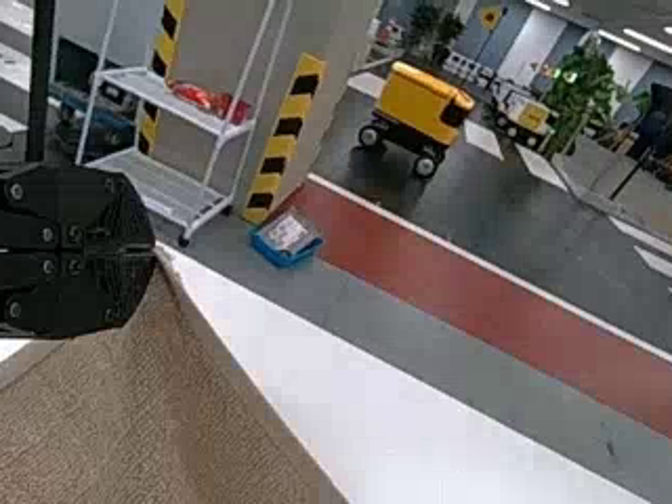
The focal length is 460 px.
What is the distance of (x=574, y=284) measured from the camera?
3.302m

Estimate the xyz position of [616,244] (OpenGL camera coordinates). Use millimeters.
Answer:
(2827, 76, -4759)

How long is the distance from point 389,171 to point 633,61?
7684 mm

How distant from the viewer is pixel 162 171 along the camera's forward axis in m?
2.087

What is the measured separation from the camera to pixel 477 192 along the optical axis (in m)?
4.326

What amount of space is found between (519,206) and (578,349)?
2.278 metres

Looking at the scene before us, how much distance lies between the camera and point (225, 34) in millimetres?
1824

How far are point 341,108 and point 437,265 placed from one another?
2.877m

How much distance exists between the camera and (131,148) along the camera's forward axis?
2121mm

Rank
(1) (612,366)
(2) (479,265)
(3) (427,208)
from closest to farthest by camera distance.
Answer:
(1) (612,366) < (2) (479,265) < (3) (427,208)

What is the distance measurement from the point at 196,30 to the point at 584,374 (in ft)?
7.859

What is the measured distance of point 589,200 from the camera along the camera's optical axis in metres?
6.030

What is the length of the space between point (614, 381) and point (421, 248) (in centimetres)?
117.6

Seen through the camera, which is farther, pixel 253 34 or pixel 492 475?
pixel 253 34

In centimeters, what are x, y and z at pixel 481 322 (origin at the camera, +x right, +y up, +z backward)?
(71.7, -34.7, -229.7)

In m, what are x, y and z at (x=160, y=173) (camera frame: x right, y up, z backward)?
(-0.820, 0.369, -2.070)

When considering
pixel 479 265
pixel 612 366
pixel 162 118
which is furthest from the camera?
pixel 479 265

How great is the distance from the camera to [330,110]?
2.423m

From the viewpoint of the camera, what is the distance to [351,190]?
10.123ft

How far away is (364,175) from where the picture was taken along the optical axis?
342.7 cm

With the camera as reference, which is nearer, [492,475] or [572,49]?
[492,475]

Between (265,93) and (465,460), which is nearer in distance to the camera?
(465,460)

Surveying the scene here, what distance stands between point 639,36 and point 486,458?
10.617 metres
